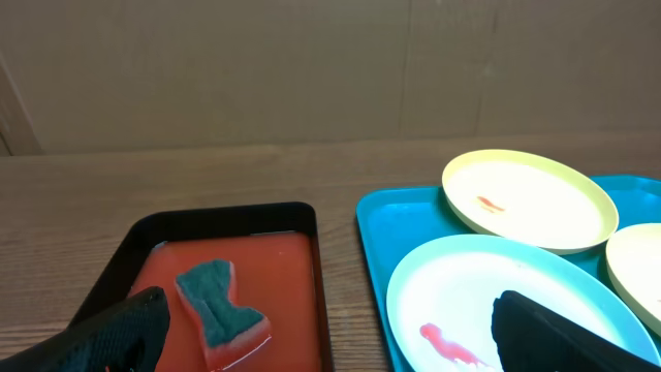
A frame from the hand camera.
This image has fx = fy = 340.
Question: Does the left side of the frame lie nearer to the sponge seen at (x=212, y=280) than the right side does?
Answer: Yes

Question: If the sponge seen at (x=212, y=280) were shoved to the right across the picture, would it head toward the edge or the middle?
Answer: The middle

